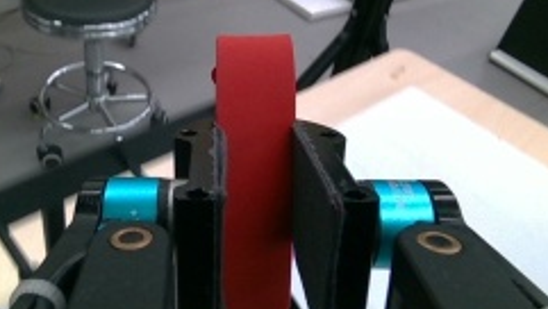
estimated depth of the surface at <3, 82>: 150.1 cm
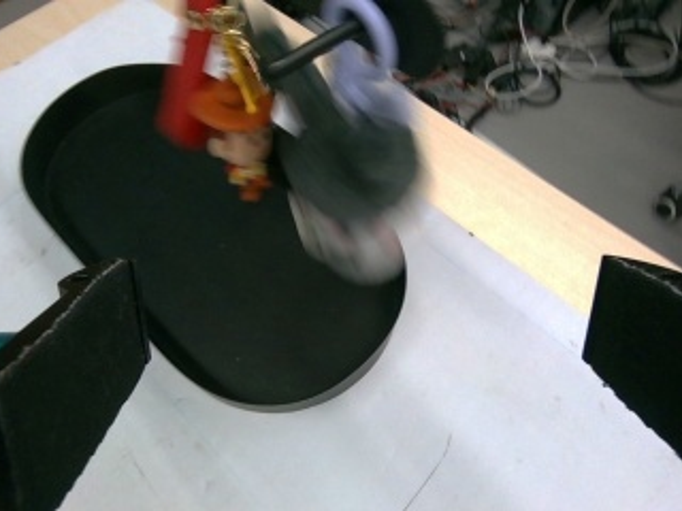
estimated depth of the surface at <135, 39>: 40.4 cm
